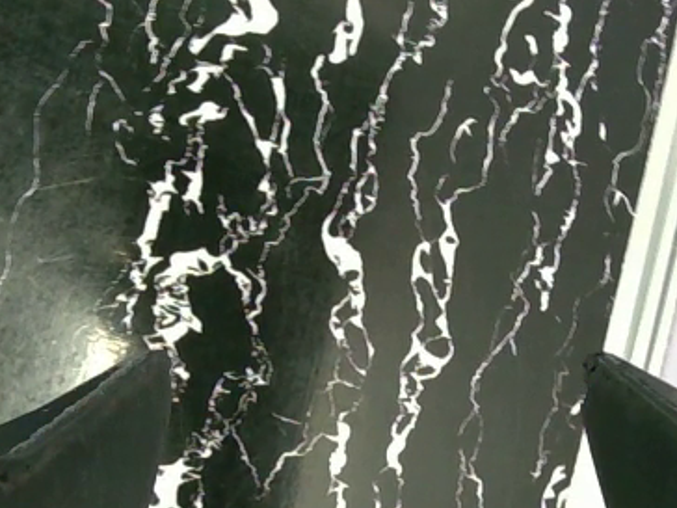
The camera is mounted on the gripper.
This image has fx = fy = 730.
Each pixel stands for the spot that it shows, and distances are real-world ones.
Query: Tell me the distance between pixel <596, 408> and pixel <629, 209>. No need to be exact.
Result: 345 mm
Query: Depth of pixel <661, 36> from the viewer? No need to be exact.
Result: 454 mm
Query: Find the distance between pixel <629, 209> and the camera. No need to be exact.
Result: 450 mm
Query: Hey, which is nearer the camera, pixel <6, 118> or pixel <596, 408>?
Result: Pixel <596, 408>
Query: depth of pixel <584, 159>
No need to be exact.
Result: 441 mm
